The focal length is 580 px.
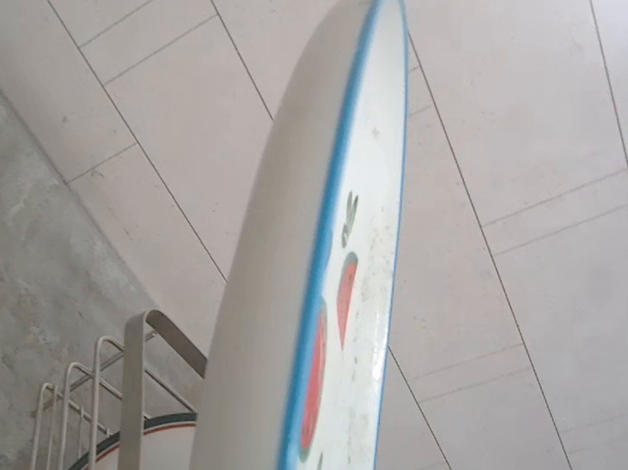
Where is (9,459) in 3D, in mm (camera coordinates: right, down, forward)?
(-187, 129, 325)

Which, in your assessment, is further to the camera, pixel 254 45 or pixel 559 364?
pixel 559 364

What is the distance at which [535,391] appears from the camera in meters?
0.753

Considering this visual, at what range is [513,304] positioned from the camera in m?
0.681

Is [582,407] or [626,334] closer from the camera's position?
[626,334]

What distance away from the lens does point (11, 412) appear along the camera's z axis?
0.340m

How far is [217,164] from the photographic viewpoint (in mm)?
555

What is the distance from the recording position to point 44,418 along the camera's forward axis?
36.8cm

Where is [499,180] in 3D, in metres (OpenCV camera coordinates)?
(0.167, -0.049, 0.598)

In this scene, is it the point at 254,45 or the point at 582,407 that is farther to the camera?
the point at 582,407

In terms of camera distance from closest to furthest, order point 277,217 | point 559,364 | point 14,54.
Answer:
point 277,217 → point 14,54 → point 559,364

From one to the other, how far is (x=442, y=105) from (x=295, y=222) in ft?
1.656

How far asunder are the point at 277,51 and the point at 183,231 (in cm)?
19.8

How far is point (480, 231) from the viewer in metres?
0.628

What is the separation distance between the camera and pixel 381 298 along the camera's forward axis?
0.762ft

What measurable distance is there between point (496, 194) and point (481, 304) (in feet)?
0.423

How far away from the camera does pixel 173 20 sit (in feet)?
1.569

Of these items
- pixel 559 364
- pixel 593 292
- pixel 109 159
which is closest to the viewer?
pixel 109 159

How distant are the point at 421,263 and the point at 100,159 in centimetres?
34.7

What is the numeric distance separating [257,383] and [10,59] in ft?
1.691

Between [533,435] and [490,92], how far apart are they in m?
0.438

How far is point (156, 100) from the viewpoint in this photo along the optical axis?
512mm

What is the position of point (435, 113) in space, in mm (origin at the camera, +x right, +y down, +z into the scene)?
(102, -103, 554)
